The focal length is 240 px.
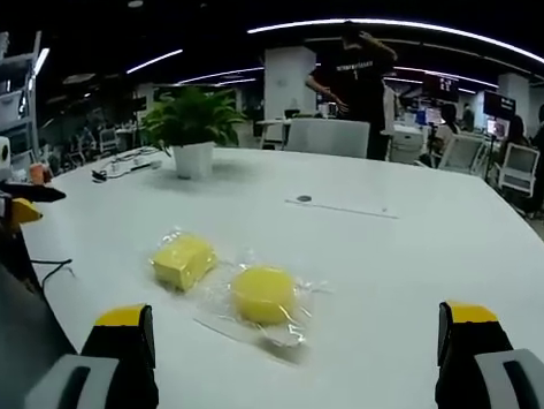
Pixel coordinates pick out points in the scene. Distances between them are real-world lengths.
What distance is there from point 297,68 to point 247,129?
1.72 m

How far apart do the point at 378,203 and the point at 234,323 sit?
469mm

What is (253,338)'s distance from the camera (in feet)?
0.82

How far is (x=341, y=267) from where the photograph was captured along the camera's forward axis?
1.184 ft

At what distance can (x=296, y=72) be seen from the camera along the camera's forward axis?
461.7 centimetres

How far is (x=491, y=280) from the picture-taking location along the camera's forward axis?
263 millimetres

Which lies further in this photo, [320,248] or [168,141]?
[168,141]

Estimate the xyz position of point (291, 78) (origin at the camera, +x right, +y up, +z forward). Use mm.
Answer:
(371, 2689, 4698)

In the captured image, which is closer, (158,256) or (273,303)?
(273,303)

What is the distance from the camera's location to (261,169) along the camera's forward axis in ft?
2.97

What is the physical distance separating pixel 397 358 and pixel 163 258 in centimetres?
33.6

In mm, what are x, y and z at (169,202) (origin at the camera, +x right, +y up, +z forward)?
(-291, 6, 645)

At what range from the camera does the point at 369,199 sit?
0.60m

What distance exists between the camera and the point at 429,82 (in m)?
2.34

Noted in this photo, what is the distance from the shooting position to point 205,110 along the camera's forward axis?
2.465 ft

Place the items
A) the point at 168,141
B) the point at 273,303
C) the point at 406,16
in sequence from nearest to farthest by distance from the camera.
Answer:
the point at 273,303, the point at 168,141, the point at 406,16

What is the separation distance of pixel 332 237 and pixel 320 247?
4.1 cm

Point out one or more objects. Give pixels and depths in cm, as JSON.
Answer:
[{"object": "table", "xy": [410, 264], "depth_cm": 34.6}]
